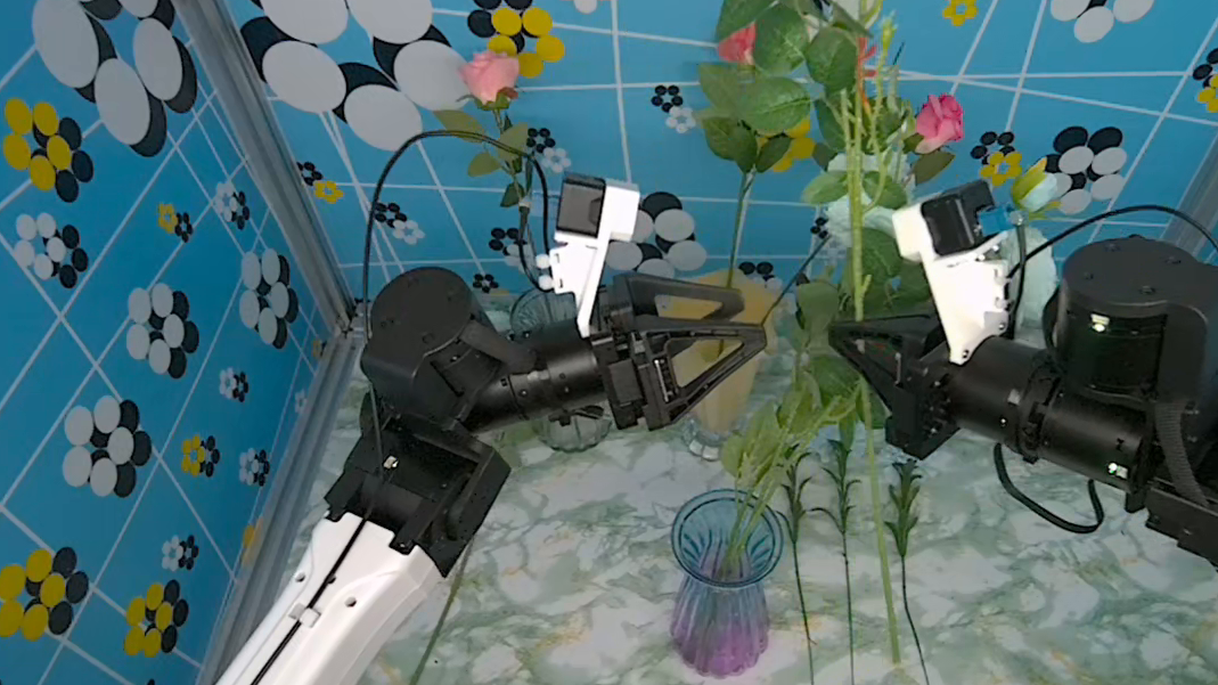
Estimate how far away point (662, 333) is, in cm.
48.0
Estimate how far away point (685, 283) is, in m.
0.571
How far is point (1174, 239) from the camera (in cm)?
114.3
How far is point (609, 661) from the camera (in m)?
0.901
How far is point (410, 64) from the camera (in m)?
0.972
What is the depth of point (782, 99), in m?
0.480
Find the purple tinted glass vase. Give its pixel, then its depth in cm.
(729, 543), 78.0 cm
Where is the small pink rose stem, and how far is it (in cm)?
(940, 120), 78.8 cm
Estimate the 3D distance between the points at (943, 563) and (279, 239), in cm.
93.9
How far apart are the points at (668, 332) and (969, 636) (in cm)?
62.1
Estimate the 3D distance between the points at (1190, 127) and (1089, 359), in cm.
83.0
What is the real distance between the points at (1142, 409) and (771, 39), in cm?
28.1
